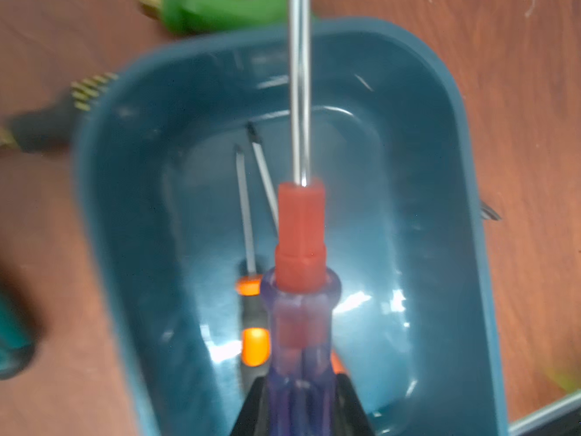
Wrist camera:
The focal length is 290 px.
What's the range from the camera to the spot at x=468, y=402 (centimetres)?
16.5 cm from the camera.
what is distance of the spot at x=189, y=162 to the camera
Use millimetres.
It's 176 mm away.
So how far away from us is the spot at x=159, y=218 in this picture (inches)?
It's 6.7 in away.
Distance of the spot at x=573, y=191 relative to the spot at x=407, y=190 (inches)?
They're about 5.4 in apart.
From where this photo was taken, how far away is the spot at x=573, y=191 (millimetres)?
Somewhere near 211 mm.
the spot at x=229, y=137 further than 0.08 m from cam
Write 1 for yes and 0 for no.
1
